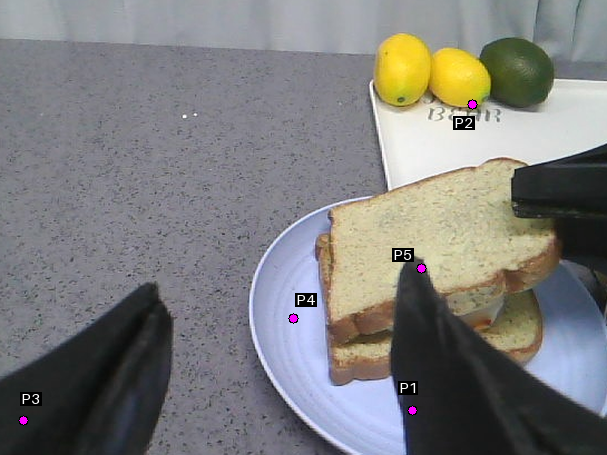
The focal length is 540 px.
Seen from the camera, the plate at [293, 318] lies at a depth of 37.2 cm.
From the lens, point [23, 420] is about 6.8 cm away.
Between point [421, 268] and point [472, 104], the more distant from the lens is point [472, 104].
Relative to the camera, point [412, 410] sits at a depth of 10.8 cm.
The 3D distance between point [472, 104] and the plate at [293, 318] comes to 35.5 cm.
